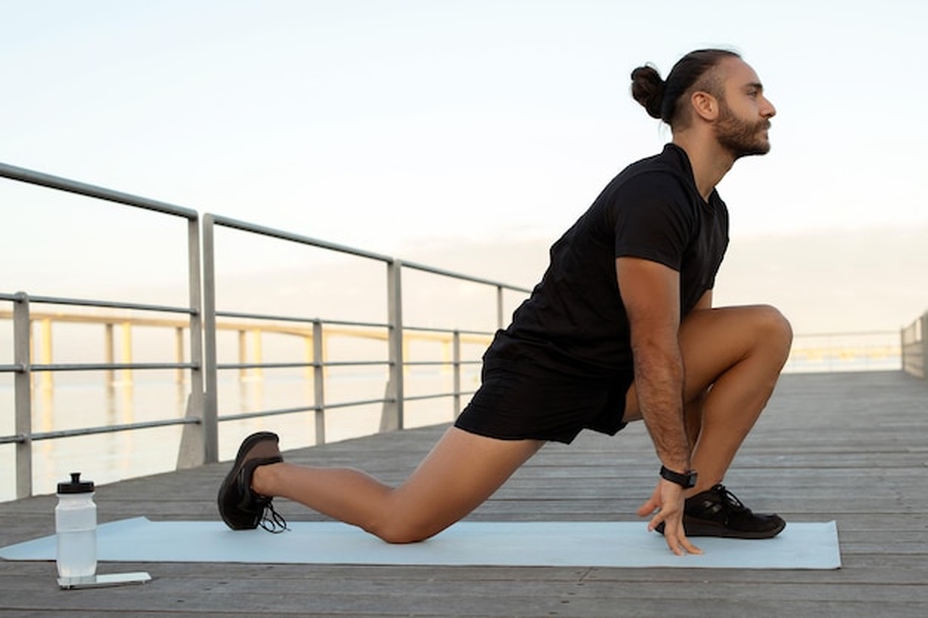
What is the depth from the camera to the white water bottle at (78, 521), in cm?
176.9
